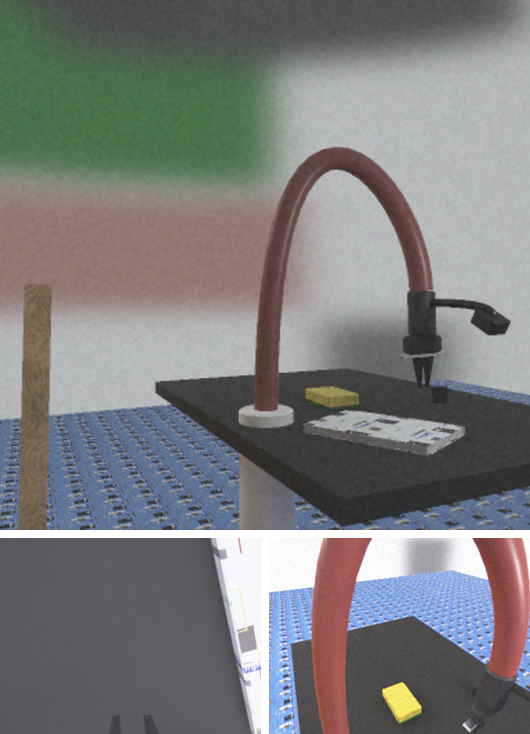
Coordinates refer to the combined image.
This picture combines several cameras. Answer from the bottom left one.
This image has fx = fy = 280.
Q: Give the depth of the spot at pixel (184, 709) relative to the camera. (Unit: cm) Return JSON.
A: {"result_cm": 22.5}
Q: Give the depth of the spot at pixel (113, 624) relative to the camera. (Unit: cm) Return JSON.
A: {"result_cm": 17.8}
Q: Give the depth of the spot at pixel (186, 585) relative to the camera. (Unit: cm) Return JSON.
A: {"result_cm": 16.7}
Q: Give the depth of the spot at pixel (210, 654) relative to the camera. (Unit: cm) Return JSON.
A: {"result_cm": 19.7}
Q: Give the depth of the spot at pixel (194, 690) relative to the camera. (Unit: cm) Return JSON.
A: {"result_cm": 21.4}
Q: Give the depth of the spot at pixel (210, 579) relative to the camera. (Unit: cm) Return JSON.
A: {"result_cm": 16.6}
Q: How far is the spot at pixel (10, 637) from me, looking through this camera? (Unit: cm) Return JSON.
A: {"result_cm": 17.9}
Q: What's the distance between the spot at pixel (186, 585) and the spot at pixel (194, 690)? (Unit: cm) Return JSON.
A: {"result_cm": 8.5}
